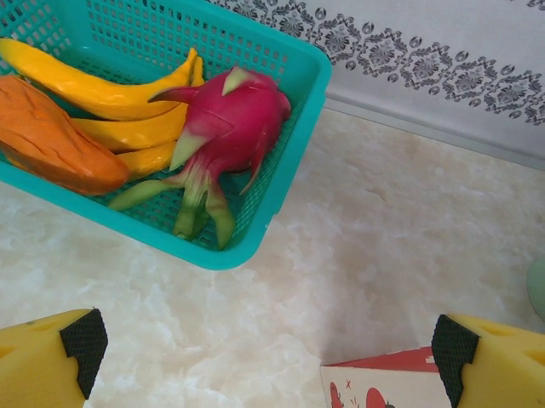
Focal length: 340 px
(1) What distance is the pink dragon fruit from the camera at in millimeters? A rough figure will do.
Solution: 308
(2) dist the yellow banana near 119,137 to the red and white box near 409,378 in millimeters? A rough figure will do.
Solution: 331
